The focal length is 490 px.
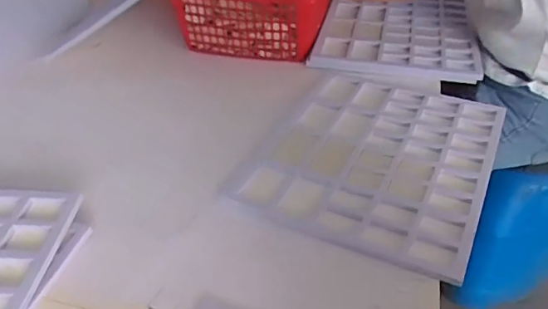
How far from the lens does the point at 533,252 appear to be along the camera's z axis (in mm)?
1204

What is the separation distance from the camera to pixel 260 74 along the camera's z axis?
1055 mm

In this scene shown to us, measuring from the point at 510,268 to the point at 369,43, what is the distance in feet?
2.131

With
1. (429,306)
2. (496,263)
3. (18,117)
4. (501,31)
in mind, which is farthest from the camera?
(496,263)

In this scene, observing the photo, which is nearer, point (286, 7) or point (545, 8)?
point (545, 8)

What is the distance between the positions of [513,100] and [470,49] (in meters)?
0.132

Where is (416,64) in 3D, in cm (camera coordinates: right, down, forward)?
(28.6, -18.1, 98.9)

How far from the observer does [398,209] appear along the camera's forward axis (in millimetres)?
699

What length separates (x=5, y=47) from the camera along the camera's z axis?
969 millimetres

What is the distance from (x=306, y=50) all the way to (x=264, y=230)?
1.973 feet

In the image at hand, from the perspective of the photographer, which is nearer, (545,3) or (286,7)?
(545,3)

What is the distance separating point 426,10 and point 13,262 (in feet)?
3.169

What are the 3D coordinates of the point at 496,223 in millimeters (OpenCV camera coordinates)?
(503, 155, 1113)

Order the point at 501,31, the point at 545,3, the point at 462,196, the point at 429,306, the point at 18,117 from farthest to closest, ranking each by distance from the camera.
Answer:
the point at 18,117 > the point at 501,31 > the point at 545,3 > the point at 462,196 > the point at 429,306

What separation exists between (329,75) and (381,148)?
0.876ft

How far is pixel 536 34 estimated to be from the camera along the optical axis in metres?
0.896

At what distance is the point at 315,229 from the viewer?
2.257ft

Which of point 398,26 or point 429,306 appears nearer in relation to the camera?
point 429,306

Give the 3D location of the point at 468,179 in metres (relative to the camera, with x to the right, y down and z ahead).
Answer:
(0.292, 0.038, 0.739)

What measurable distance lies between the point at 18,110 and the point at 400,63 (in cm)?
79.6

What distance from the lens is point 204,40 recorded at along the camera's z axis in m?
1.060

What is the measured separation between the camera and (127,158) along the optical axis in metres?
1.152

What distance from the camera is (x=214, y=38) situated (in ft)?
3.443
